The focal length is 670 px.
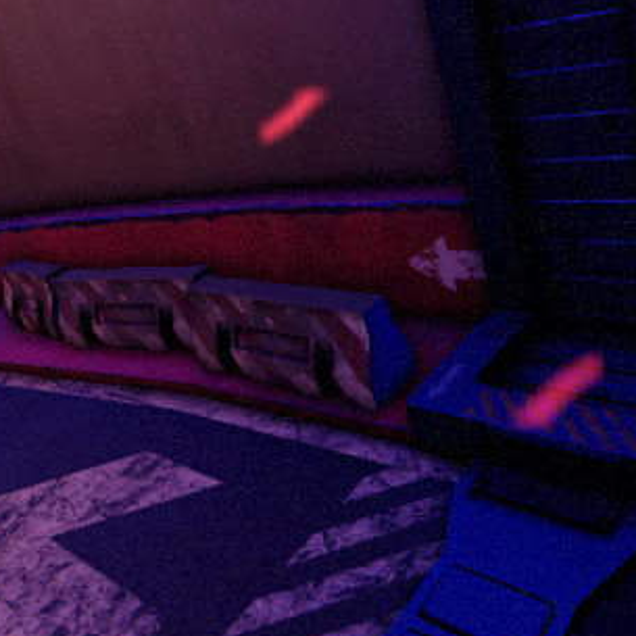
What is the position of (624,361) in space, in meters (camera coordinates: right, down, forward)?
(2.46, 0.34, 5.13)

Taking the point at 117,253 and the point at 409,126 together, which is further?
the point at 117,253

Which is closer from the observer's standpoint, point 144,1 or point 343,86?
point 343,86

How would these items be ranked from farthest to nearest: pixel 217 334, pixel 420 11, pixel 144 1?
1. pixel 144 1
2. pixel 217 334
3. pixel 420 11

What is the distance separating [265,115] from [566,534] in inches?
220

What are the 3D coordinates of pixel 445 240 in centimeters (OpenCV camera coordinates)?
(124, -76, 624)

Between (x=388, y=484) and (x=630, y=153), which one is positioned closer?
(x=630, y=153)

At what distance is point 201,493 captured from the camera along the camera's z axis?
5831mm

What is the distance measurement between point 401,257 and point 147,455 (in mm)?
3014

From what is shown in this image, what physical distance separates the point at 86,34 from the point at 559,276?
22.2 feet

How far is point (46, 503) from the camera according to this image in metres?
6.43

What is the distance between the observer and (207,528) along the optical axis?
5.43 m

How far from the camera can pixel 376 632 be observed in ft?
13.5

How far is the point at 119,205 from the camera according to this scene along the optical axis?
993 cm

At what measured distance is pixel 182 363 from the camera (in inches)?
304

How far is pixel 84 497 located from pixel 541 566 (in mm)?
4033

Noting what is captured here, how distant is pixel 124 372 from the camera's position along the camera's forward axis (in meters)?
8.00

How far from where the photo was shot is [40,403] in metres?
8.28

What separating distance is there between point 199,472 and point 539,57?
4417 mm

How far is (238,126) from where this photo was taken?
8017 mm

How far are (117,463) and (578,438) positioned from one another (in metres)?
4.23

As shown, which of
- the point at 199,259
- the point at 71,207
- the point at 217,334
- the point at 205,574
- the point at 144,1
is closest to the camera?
the point at 205,574

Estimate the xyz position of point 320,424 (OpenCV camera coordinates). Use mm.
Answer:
(62, 897, 6121)
